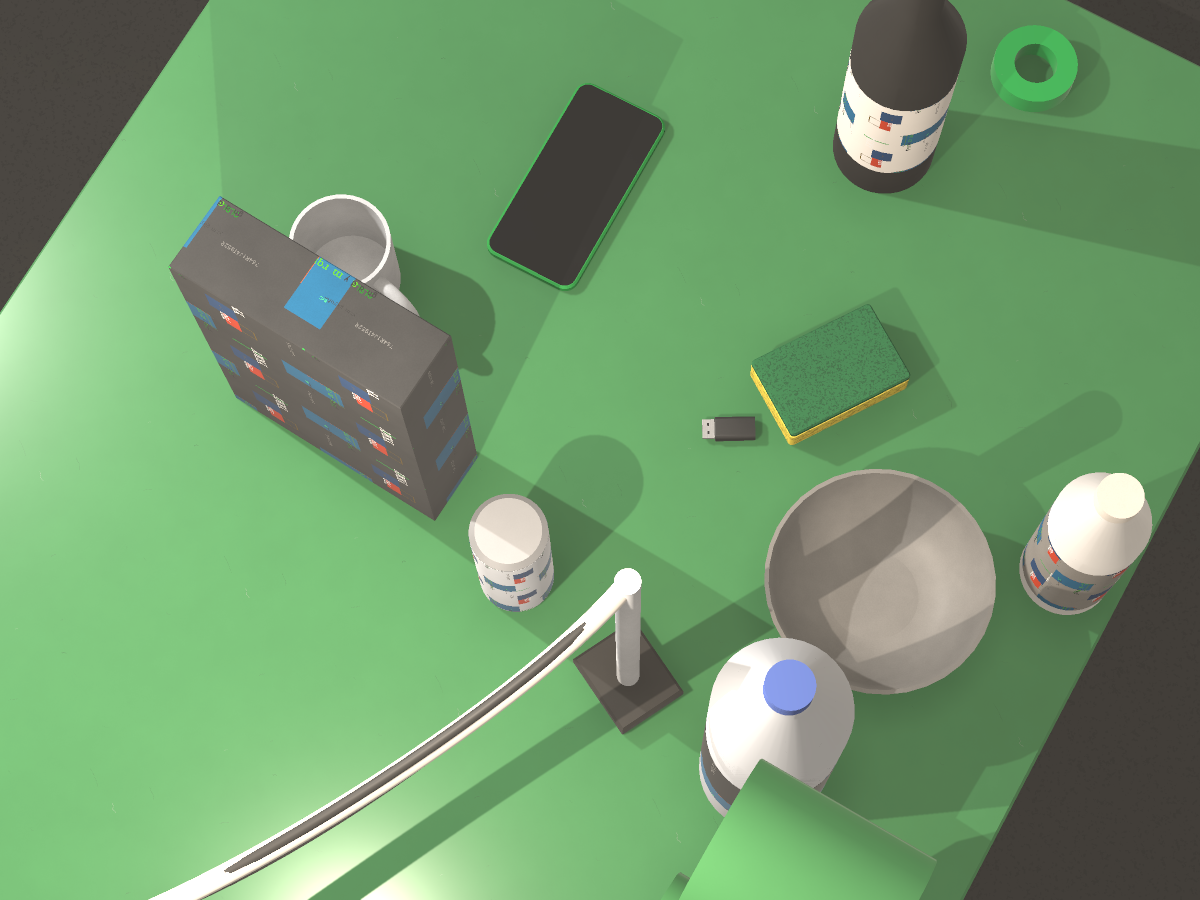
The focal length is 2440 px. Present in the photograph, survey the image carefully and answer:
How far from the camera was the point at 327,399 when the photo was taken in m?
1.59

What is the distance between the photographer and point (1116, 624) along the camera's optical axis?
2.63 meters

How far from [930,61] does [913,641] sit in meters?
0.41

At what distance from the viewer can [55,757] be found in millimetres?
1711

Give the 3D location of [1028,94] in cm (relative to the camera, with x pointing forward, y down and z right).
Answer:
(182.1, -26.5, 32.0)

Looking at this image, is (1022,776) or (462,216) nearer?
(1022,776)

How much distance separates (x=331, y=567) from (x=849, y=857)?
0.57m

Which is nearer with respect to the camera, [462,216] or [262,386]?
[262,386]

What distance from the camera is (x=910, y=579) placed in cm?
173.5

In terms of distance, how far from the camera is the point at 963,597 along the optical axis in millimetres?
1714

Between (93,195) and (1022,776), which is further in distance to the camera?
(93,195)

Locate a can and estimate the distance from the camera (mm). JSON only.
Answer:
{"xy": [512, 552], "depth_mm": 1610}

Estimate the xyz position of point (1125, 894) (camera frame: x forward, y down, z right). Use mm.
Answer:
(2555, 465, 550)

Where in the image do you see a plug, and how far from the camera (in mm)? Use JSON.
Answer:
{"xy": [729, 428], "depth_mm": 1763}

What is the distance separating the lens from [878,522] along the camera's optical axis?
5.707ft

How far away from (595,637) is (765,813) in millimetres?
446

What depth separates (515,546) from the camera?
1.61m

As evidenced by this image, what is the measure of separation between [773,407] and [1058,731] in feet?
3.21

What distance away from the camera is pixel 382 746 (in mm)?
1711
